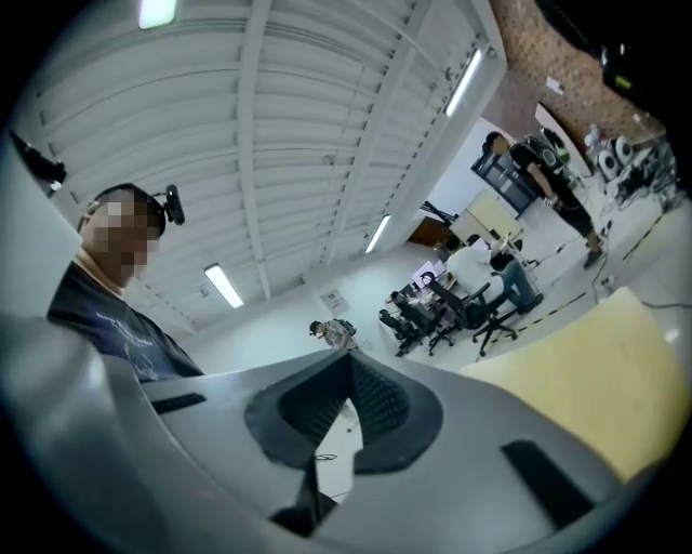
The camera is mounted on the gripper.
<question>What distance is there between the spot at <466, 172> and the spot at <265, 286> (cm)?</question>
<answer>851.4</answer>
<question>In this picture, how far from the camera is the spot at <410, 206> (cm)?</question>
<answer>381.8</answer>
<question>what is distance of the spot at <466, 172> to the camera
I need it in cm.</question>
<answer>542.0</answer>
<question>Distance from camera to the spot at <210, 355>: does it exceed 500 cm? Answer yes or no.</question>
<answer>no</answer>
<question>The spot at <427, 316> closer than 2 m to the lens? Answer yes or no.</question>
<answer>no</answer>
